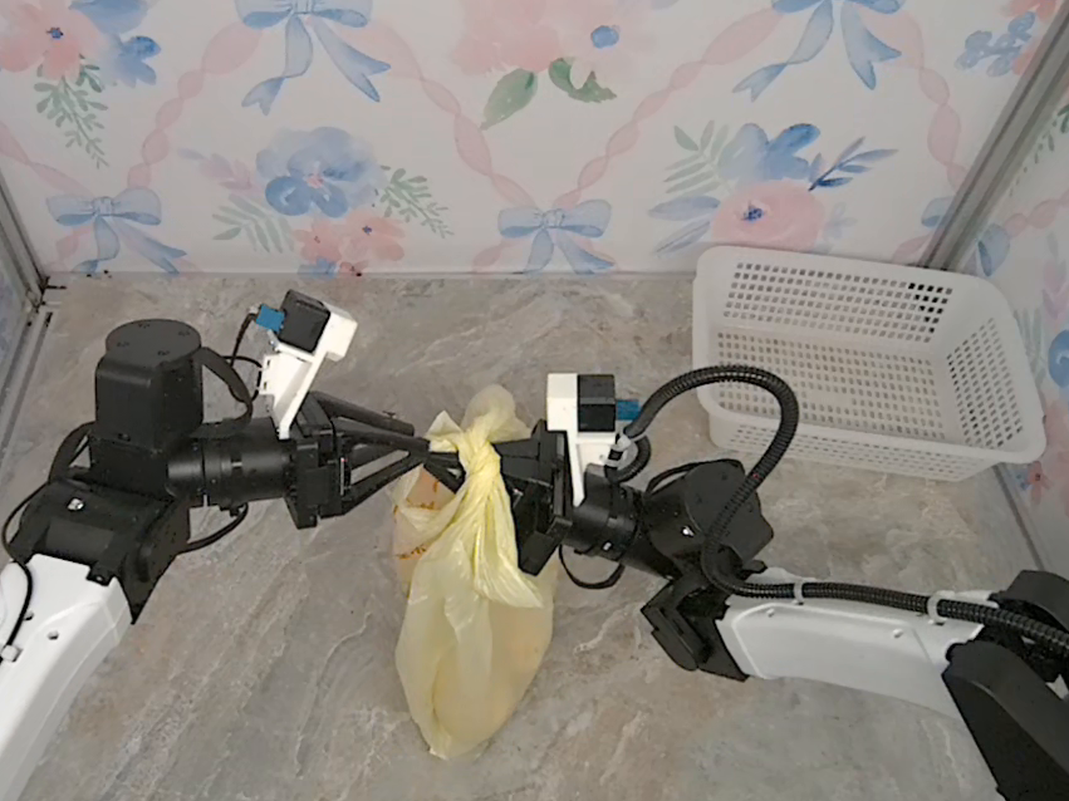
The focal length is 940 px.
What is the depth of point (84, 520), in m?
0.537
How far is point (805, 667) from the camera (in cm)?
60.5
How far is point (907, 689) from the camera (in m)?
0.537
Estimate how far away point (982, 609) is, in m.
0.515
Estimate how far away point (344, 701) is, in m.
0.890
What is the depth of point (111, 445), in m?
0.570
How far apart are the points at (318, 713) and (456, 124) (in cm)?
66.6
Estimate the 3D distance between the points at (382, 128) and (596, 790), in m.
0.741
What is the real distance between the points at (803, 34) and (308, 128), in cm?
55.8
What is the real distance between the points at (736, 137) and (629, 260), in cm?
22.3
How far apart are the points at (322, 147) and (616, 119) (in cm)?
34.9
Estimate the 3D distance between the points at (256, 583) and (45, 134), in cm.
58.4
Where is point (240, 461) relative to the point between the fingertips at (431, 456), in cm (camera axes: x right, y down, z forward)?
-12.5, -0.2, -6.8
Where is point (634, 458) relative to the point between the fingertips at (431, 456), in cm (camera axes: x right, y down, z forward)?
14.9, 0.2, 0.3
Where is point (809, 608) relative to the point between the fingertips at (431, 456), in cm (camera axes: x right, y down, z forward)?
24.1, 9.0, -8.2
